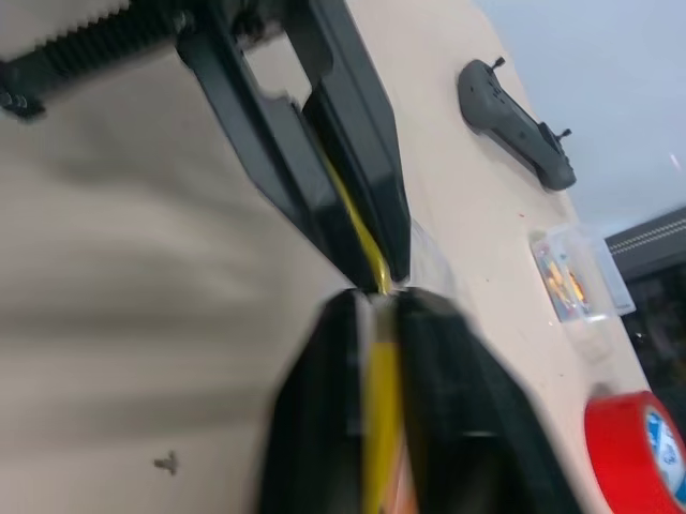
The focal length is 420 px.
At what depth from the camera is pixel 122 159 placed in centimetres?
17.2

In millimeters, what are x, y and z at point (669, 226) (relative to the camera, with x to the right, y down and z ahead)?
(552, -55, 692)

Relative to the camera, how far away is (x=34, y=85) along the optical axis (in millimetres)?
93

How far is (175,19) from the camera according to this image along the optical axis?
3.54 inches

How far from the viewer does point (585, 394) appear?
39.8cm

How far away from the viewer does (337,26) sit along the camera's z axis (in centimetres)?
9.3

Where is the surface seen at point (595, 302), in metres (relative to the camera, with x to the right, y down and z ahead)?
(0.263, 0.044, 0.426)

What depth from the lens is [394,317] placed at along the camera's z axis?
0.082 metres

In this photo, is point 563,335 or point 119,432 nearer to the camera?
point 119,432

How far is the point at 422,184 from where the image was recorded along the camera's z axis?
33.7 cm

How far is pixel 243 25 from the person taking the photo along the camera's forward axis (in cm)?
10.0

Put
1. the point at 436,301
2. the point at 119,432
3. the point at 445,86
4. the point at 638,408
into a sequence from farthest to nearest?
the point at 445,86 > the point at 638,408 > the point at 119,432 > the point at 436,301

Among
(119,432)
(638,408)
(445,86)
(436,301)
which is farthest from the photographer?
(445,86)

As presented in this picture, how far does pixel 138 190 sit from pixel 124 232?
0.021 metres

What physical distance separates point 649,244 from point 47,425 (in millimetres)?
851

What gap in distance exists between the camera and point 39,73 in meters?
0.092

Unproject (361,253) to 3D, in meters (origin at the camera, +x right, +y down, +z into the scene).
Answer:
(0.005, -0.001, 0.096)

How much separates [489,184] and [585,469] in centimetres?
27.0

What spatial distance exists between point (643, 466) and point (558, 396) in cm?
7.4

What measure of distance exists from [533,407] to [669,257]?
2.638 feet

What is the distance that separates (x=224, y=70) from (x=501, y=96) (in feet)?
1.414

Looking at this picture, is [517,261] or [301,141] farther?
[517,261]

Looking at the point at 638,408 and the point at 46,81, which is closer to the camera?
the point at 46,81
